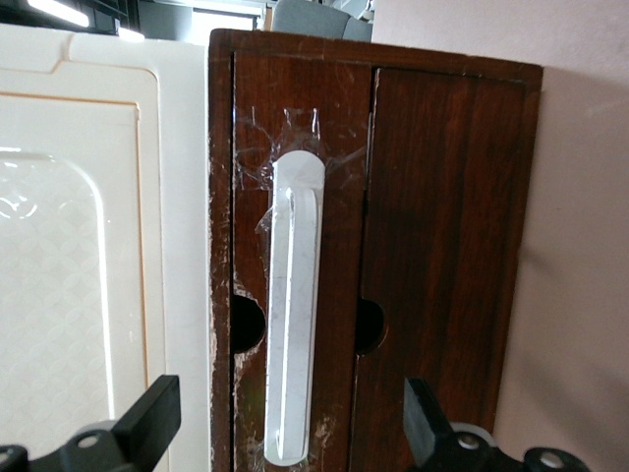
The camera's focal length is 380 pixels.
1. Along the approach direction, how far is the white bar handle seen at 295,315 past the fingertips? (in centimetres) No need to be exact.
5 cm
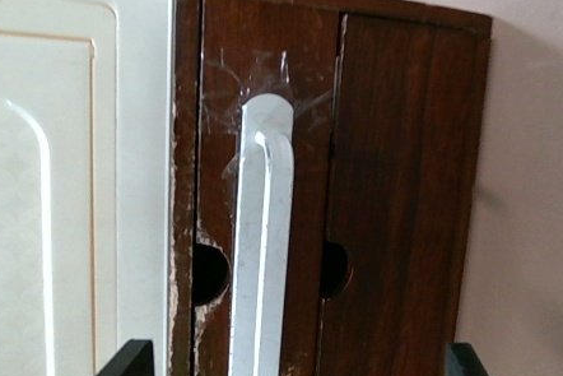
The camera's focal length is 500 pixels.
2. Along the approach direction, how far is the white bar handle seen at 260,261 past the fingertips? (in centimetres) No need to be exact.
11 cm
